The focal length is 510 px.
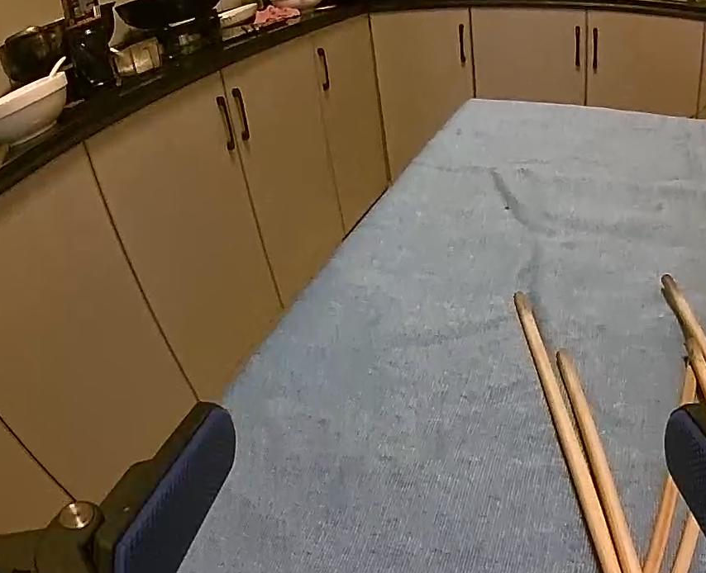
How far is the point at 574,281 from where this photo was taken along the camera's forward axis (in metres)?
0.31

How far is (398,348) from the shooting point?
0.29m

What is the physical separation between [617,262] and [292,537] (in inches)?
10.63

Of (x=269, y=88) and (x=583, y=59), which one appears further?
(x=583, y=59)

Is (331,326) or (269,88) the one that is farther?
(269,88)

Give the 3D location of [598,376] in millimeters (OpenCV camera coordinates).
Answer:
(128, 50, 244)

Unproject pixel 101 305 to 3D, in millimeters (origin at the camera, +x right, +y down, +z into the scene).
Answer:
(-471, 38, 863)

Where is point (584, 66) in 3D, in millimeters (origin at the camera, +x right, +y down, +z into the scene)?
(680, -670, 1313)

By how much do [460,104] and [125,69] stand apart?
3.573 feet

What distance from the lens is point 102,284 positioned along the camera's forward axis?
86.1cm

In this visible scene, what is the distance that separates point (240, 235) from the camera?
1.20 metres

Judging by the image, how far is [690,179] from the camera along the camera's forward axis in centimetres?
39.2

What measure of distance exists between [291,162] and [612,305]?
1154 millimetres

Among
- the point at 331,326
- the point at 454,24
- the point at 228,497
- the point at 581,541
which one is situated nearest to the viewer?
the point at 581,541

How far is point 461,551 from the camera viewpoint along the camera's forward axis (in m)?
0.18

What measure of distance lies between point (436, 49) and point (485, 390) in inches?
59.26

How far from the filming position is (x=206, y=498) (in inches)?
3.97

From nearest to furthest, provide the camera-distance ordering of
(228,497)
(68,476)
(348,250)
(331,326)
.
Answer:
(228,497), (331,326), (348,250), (68,476)

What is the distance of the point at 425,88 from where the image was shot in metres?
1.61

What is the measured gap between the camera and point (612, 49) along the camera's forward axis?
1.24m

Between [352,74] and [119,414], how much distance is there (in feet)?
3.92

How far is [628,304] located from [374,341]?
159 mm

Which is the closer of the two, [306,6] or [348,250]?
[348,250]
